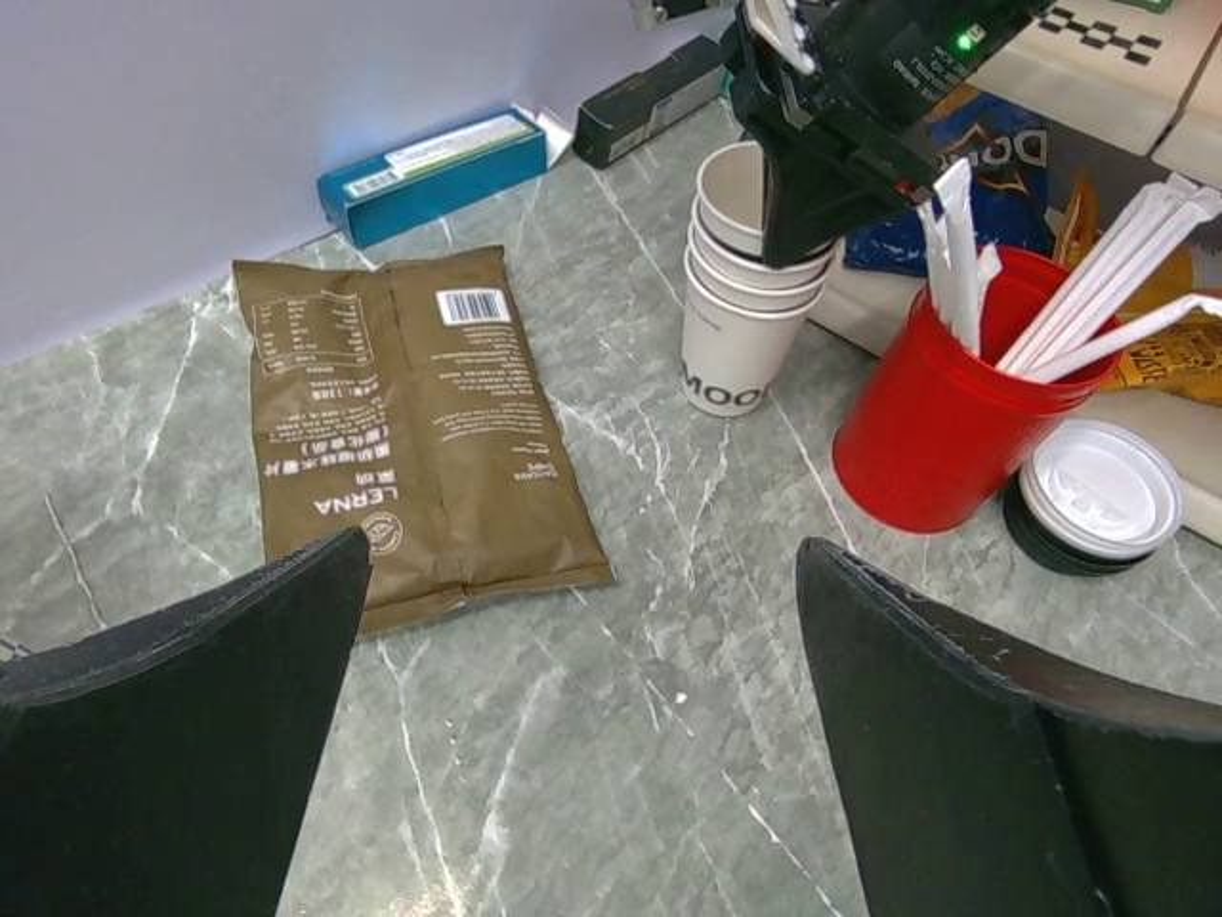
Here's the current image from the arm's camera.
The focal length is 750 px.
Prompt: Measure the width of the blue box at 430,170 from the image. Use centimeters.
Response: approximately 6.1 centimeters

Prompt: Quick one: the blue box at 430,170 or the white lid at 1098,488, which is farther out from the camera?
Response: the blue box

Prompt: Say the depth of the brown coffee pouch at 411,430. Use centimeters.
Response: approximately 46.9 centimeters

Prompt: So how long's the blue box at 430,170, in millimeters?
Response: approximately 199 millimeters

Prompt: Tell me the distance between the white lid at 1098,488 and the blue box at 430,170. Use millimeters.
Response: approximately 532 millimeters

